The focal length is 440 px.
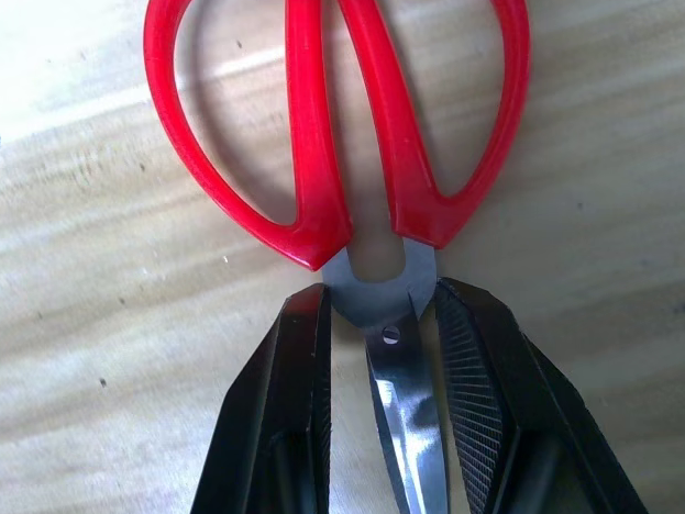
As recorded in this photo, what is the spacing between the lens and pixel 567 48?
0.105 meters

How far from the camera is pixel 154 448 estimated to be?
107 millimetres

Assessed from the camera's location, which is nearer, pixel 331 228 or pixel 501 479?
pixel 501 479

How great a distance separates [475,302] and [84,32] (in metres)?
0.125

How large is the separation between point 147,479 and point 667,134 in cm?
15.2

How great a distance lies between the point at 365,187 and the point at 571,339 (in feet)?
0.195

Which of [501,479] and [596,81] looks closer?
[501,479]

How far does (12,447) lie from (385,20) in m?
0.144

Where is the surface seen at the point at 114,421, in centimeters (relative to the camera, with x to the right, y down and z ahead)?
(-5.7, 4.2, 10.8)

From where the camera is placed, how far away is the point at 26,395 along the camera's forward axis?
0.363ft

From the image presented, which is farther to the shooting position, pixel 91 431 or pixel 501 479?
pixel 91 431

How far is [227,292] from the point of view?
4.21 inches

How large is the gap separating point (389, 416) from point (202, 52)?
10.2cm

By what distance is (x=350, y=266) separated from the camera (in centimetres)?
10.6

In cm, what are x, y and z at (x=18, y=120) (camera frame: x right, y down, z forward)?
(-8.9, -3.8, 11.7)

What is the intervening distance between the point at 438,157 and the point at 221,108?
0.184 ft

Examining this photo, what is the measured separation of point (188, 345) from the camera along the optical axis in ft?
0.353

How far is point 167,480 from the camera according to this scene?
0.106 metres

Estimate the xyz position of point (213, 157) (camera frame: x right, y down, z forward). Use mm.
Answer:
(-33, -25, 109)

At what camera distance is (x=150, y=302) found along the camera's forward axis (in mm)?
110

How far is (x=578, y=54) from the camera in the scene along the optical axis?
0.345 ft
